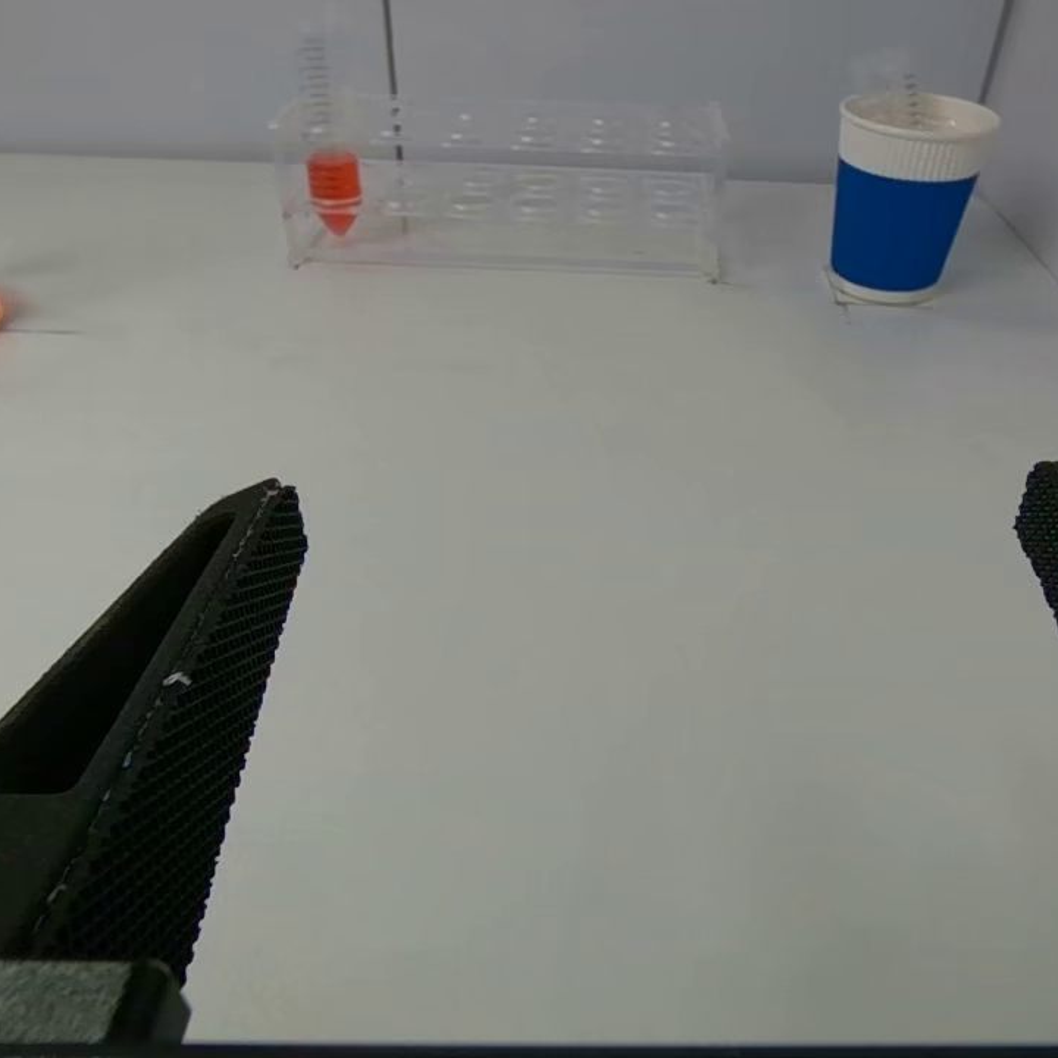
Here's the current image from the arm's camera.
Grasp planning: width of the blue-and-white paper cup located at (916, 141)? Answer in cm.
6.3 cm
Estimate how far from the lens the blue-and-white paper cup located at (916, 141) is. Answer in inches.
17.6 in
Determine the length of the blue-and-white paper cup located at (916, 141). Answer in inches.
4.3 in
